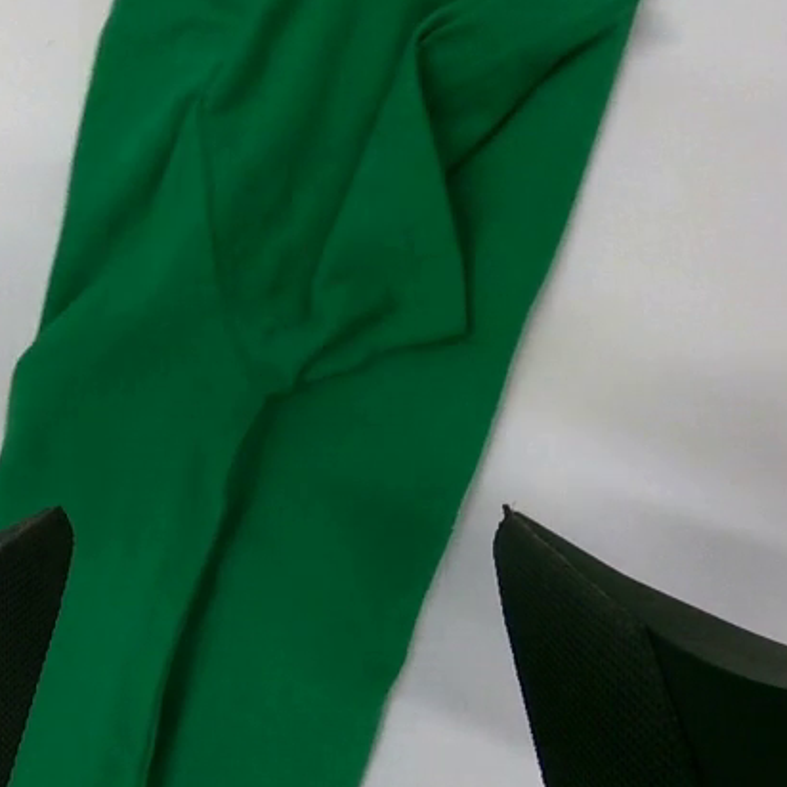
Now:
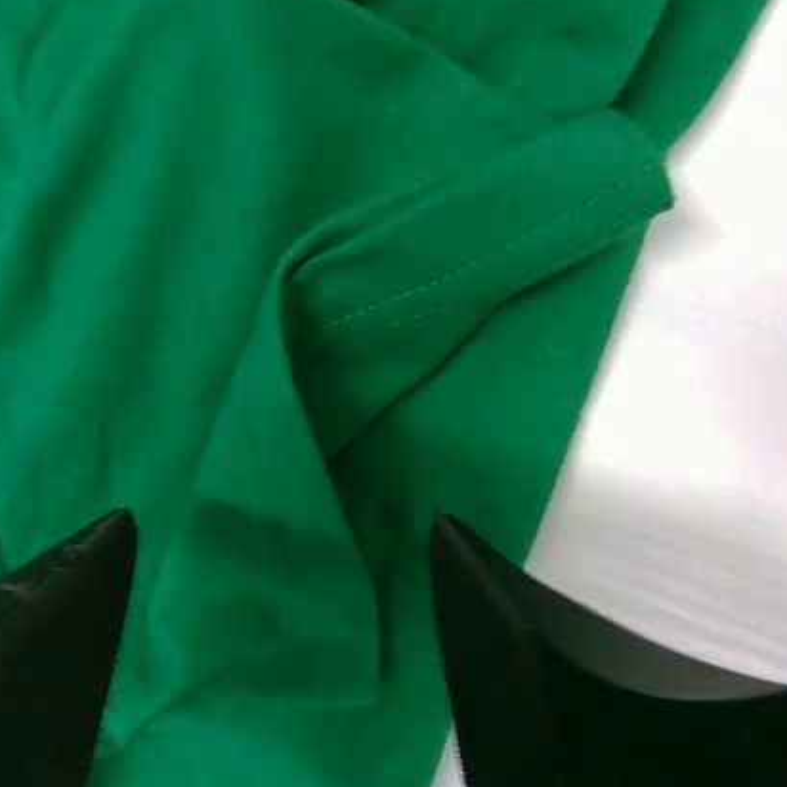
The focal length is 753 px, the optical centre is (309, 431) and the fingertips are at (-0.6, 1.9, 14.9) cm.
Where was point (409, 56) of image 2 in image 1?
out of view
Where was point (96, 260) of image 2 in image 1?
[302, 46]
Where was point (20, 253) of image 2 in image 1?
[256, 36]
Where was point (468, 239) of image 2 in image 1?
[522, 20]
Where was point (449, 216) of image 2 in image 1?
[517, 7]
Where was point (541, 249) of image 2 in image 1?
[568, 31]
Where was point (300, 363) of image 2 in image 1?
[428, 101]
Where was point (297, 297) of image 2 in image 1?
[423, 56]
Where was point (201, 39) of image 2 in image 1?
out of view
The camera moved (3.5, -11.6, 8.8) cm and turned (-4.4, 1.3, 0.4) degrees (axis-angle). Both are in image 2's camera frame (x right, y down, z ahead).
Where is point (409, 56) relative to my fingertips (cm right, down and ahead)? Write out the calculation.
Same point in image 1: out of view, so can't triangulate
Depth ≈ 14.1 cm
Right of the camera = (x - centre x) * depth / focal length = (409 - 309) * 14.1 / 753 = 1.9 cm
Down from the camera = (y - centre y) * depth / focal length = (56 - 431) * 14.1 / 753 = -7.0 cm
Offset = (right, down, depth) - fingertips = (1.9, -7.0, 14.1) - (-0.6, 1.9, 14.9) = (2.5, -8.9, -0.8) cm
If I closed now, would that point be between the fingertips? no
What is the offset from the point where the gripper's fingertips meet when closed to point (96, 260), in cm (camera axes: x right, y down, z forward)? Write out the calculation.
Same point in image 1: (302, 46)
Lens distortion: small
With the camera's turn undone = (302, 46) rotated by (4.4, -1.3, -0.4) degrees = (281, -30)
Parallax in y = -30 - 260 = -290 px
Pixels from centre = -30 - 431 = -461 px
Depth = (focal length * move down - pixels from centre * move ahead) / parallax = (753 * (-11.6) - (-461) * 8.8) / (-290) = (-8734.8 - (-4056.8)) / (-290) = -4678 / (-290) = 16.1 cm
Right of the camera = (x - centre x) * depth / focal length = (96 - 309) * 16.1 / 753 = -4.6 cm
Down from the camera = (y - centre y) * depth / focal length = (260 - 431) * 16.1 / 753 = -3.7 cm
Offset = (right, down, depth) - fingertips = (-4.6, -3.7, 16.1) - (-0.6, 1.9, 14.9) = (-4.0, -5.6, 1.2) cm
If I closed now, would that point be between the fingertips? no
